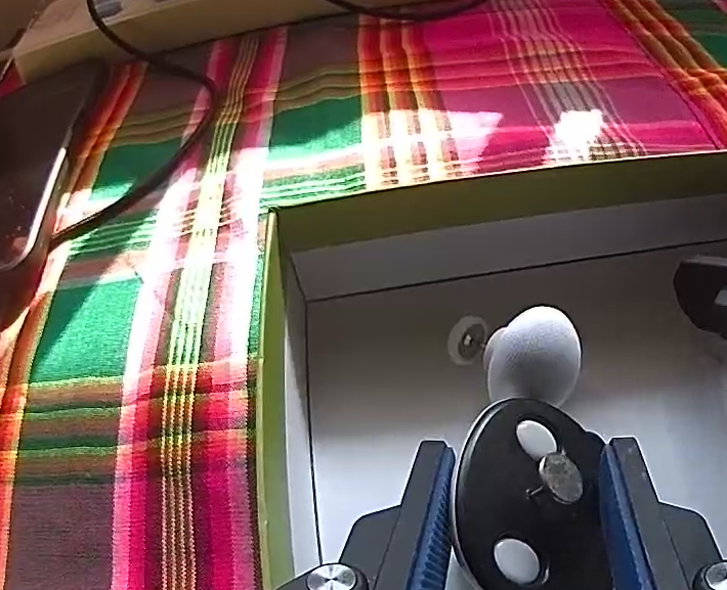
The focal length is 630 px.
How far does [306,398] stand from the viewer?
15.3 centimetres

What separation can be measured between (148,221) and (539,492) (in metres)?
0.163

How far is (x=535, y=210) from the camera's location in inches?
6.02

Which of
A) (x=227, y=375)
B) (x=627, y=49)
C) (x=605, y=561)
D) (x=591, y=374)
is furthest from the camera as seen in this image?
(x=627, y=49)

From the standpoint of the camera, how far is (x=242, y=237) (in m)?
0.198

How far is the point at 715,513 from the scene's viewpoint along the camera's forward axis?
0.117m

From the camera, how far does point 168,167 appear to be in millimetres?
231

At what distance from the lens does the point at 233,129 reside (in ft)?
0.787

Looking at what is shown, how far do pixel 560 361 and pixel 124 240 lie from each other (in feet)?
0.502

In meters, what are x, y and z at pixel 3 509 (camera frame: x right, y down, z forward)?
(-0.105, 0.057, 0.150)

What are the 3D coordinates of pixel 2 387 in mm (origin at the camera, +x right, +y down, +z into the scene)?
(-117, 28, 177)

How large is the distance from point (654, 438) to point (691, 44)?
8.20 inches

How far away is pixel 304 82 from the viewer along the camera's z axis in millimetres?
256

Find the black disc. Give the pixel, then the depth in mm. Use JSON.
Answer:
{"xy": [531, 540], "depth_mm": 102}

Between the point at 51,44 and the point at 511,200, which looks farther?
the point at 51,44

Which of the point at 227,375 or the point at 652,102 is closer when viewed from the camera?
the point at 227,375

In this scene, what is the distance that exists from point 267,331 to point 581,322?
80 mm

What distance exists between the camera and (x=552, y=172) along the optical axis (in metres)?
0.144
